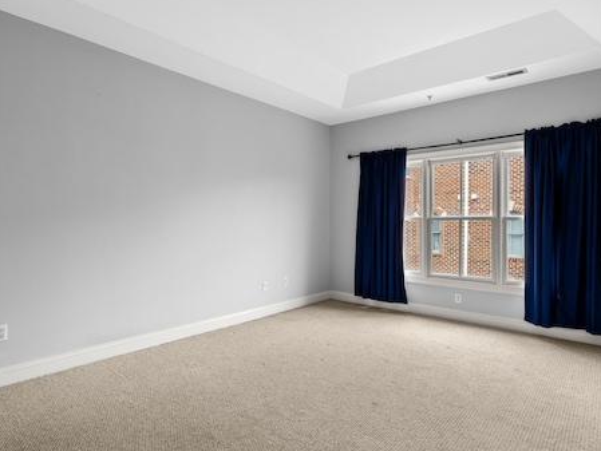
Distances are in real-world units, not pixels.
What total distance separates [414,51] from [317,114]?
1.53 metres

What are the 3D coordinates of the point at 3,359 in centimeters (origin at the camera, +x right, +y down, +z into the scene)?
(-211, 95, 278)

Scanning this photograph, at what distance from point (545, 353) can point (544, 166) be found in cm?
183

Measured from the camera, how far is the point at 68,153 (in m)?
3.16

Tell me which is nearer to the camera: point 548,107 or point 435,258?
point 548,107

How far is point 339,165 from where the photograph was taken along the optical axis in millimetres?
5895

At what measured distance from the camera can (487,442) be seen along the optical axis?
7.06 feet

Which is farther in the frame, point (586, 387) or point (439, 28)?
point (439, 28)

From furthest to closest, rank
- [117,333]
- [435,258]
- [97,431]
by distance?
[435,258] > [117,333] > [97,431]

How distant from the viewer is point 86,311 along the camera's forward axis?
3245mm

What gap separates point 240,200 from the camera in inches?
181

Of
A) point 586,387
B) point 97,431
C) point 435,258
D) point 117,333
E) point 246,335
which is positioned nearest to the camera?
point 97,431

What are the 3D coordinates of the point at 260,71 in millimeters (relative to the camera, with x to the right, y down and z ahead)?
(-404, -1520, 4024)

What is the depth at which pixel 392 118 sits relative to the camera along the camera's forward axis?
17.6 ft

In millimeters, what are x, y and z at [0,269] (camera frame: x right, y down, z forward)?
(-2116, 313, 2771)

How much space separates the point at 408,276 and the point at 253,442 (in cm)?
358

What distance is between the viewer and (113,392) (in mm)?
2701

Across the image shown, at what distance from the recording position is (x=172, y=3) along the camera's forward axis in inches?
122

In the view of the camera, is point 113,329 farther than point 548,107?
No

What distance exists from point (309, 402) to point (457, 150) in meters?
3.49

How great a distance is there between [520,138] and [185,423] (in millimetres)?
4227

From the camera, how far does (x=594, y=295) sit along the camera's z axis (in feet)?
12.7

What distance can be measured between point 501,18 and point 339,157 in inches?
107
